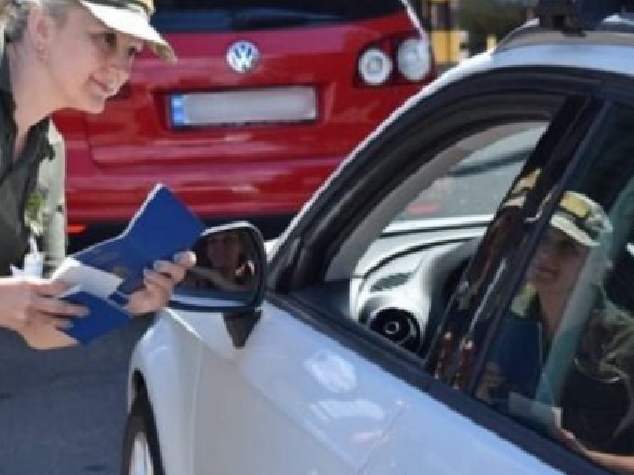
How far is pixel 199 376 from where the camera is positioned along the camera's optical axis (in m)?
4.01

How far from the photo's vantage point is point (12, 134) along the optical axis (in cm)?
355

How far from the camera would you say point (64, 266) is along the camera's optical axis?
10.6ft

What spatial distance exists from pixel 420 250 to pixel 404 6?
13.4ft

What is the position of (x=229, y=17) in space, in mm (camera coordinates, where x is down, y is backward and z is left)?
(-892, -7948, 354)

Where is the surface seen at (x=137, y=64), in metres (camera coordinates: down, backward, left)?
(-0.68, -7.70, 0.70)

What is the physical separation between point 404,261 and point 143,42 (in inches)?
36.5

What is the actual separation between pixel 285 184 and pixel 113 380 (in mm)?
1062

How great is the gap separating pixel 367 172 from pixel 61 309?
2.40 ft

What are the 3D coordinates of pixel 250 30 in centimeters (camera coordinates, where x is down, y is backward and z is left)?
(-83, -789, 27)

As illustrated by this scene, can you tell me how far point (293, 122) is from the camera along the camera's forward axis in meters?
7.92

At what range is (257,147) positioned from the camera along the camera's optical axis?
7899 mm

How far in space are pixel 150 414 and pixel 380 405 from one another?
56.5 inches

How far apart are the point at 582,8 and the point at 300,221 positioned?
1.18m

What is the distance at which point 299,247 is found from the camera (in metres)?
3.88

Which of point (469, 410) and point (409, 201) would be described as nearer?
point (469, 410)

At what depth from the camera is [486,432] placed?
9.01 ft

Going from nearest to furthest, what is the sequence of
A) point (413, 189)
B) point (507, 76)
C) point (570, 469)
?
point (570, 469)
point (507, 76)
point (413, 189)

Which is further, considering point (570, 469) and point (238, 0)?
point (238, 0)

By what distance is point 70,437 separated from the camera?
6.80 m

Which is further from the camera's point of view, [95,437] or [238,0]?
[238,0]

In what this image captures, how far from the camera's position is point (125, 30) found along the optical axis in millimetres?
3443

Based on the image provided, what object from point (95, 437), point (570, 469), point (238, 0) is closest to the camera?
point (570, 469)
